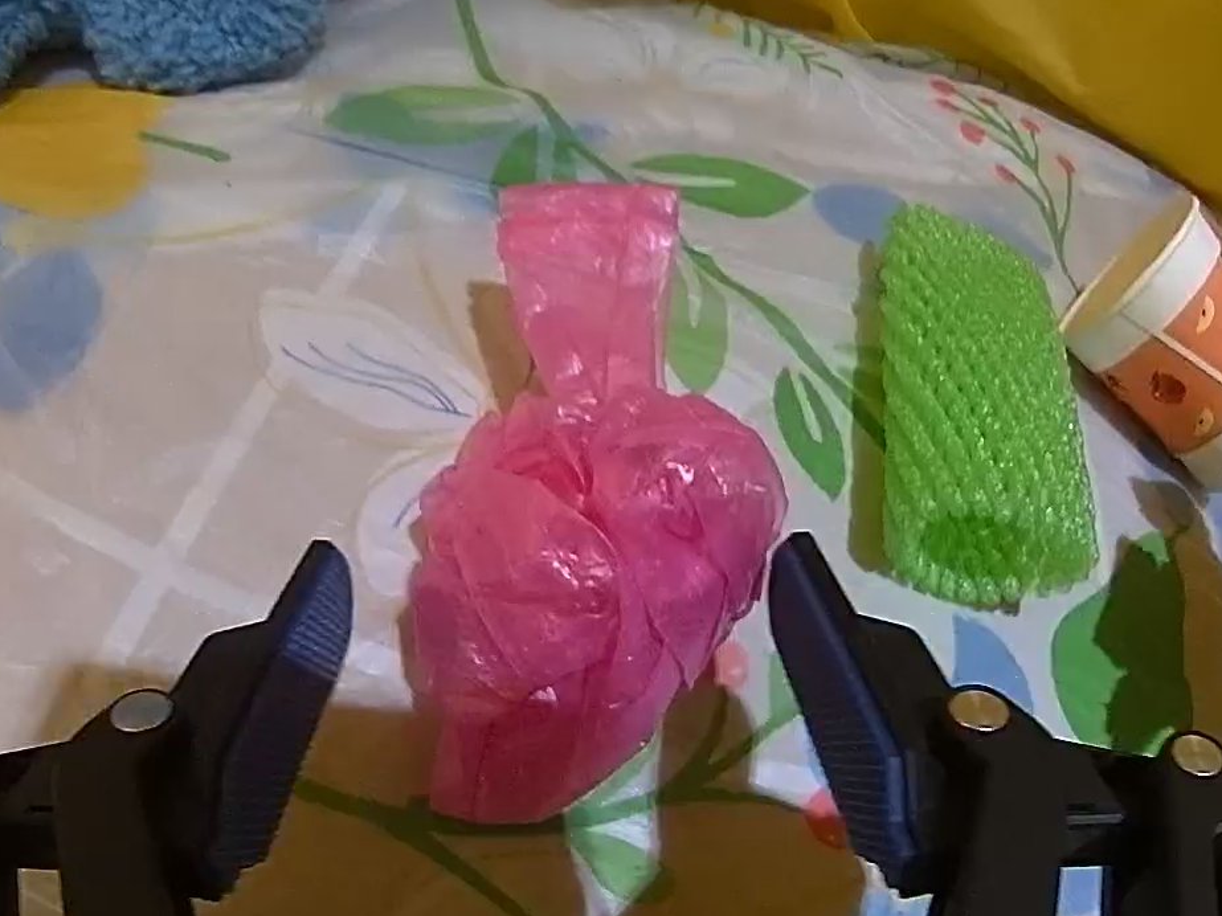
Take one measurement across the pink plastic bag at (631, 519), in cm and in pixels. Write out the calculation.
Real size ≈ 4.6 cm
Edge pixels: (444, 471), (766, 555)
Size in pixels = √((766 - 444)² + (555 - 471)²) = 333 px
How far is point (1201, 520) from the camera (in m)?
0.20
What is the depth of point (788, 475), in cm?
17.6
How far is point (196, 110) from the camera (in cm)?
20.3
